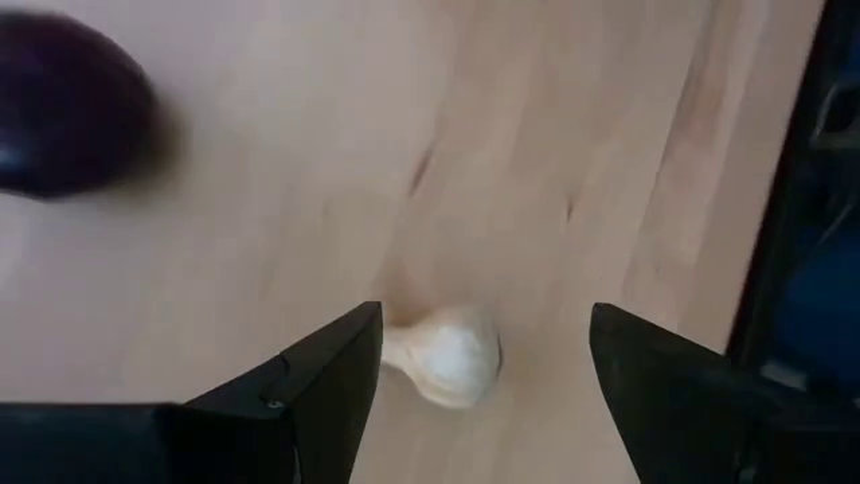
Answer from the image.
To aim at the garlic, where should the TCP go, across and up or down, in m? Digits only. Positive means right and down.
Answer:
[-0.006, 0.054]
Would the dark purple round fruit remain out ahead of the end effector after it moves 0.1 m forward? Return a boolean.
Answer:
false
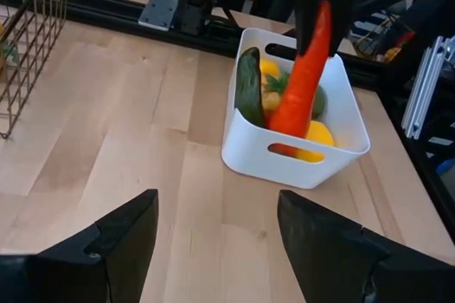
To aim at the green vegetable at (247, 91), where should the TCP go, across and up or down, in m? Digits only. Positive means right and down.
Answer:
[0.051, -0.016]
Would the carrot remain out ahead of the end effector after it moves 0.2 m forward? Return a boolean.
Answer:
false
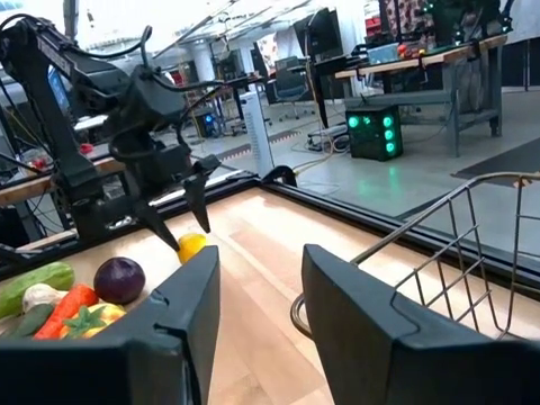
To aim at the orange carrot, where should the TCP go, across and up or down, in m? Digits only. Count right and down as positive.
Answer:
[-0.196, 0.228]
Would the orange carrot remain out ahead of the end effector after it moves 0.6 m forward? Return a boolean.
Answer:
false
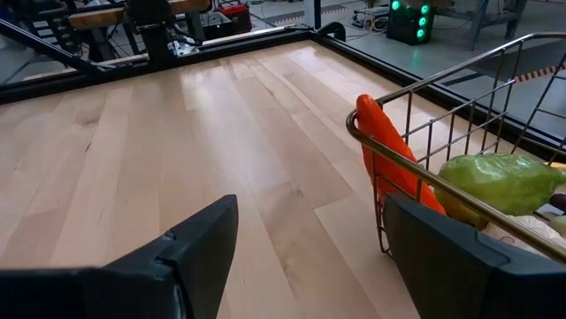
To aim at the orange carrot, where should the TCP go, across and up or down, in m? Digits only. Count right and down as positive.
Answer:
[0.040, -0.019]
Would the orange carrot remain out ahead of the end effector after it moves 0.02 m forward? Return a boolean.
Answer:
true
